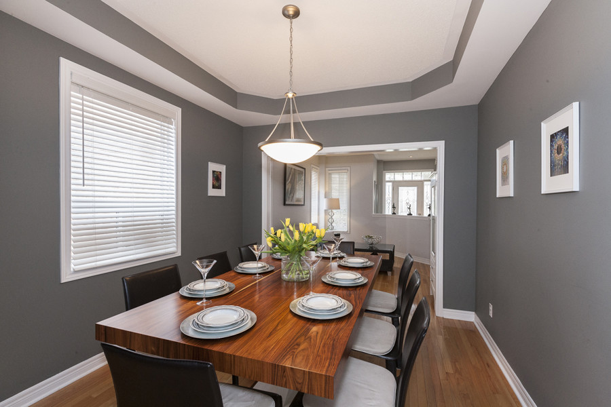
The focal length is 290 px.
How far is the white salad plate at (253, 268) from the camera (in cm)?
220.3
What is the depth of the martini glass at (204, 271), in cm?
154.0
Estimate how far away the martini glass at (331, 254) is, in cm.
223.0
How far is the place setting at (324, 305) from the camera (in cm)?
141.9
